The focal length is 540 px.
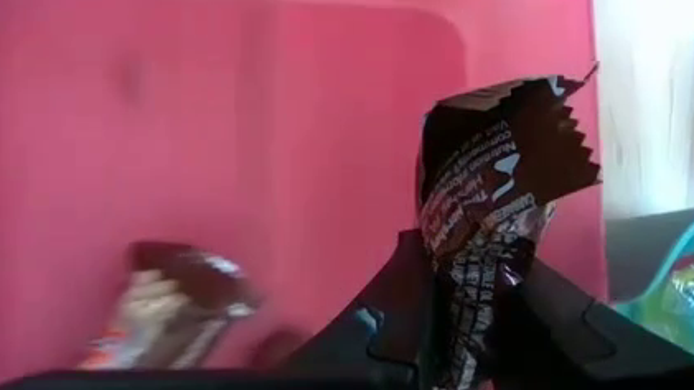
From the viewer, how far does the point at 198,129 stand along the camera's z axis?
7.58 inches

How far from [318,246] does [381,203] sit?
28 millimetres

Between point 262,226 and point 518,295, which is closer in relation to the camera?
point 518,295

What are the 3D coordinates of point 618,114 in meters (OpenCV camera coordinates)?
(0.123, -0.036, 0.227)

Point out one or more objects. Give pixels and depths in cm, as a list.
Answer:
- dark brown bar (493, 190): 7.7 cm

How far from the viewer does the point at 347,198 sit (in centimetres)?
20.2

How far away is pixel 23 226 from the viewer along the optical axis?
18.2 centimetres

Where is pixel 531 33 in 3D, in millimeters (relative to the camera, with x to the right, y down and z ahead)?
(63, -55, 176)

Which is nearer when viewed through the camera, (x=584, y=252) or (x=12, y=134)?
(x=584, y=252)

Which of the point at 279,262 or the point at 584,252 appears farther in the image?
the point at 279,262

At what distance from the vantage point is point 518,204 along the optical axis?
0.245 feet

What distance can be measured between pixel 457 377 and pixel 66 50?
0.543ft

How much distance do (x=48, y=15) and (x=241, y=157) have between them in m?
0.07

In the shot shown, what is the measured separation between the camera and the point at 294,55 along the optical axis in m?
0.20

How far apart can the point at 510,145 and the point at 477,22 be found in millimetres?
142

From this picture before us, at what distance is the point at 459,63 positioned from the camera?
0.21m

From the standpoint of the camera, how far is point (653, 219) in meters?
0.17

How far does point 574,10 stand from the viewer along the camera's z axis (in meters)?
0.15
